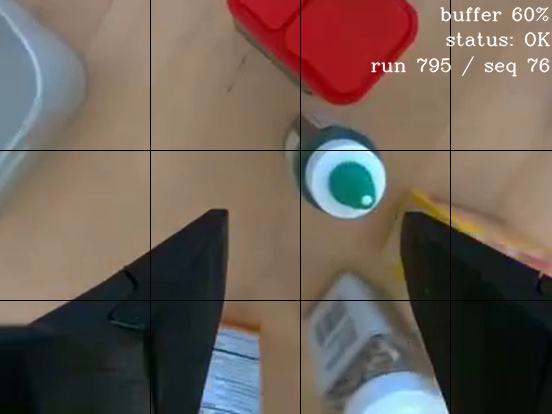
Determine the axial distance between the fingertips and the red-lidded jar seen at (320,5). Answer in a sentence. Only counting the approach direction, the red-lidded jar seen at (320,5) is forward of the fingertip plane by 8.9 centimetres.
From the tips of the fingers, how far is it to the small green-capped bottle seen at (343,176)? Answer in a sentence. The straight-line distance between the gripper tips and the small green-capped bottle seen at (343,176) is 6.3 centimetres.
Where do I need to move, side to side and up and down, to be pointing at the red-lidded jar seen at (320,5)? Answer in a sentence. Lining up the fingers on the red-lidded jar seen at (320,5) means moving them 0.9 centimetres right and 4.3 centimetres up.
